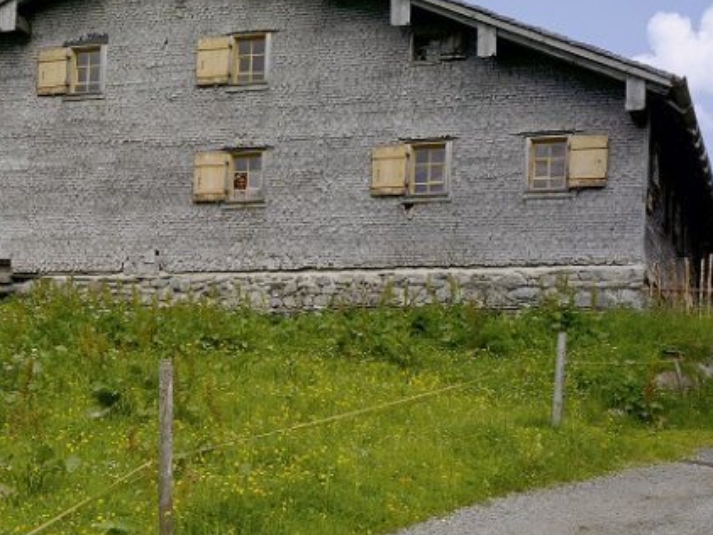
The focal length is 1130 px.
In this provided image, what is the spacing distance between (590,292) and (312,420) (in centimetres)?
1040

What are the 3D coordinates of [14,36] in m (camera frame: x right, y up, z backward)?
(-7.99, 5.40, -26.54)

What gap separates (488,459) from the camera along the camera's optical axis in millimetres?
14148

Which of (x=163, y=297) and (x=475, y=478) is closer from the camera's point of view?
(x=475, y=478)

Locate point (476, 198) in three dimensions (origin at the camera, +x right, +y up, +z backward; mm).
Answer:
(2388, 1344, -23958)

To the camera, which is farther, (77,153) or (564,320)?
(77,153)

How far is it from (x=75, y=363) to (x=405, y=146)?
1030 cm

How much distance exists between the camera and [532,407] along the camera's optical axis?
1688cm

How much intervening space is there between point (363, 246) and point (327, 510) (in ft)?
44.5

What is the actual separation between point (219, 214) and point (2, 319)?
6392 millimetres

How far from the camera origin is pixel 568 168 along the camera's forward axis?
23.4 m

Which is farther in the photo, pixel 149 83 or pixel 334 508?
pixel 149 83

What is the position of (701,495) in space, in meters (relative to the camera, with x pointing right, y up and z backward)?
(4.11, -2.75, -14.01)

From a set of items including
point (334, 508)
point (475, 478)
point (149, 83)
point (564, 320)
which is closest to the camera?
point (334, 508)

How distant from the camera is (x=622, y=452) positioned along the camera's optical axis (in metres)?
16.1

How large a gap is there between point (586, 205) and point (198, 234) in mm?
8079

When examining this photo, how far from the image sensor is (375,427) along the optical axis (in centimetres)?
1445

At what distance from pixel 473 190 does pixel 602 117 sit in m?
2.77

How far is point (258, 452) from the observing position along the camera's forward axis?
12.3 metres

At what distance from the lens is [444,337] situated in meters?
20.7

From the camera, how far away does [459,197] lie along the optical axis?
24.0 m

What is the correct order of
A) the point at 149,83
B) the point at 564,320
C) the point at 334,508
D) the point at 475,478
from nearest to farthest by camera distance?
the point at 334,508 → the point at 475,478 → the point at 564,320 → the point at 149,83

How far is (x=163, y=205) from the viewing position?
994 inches
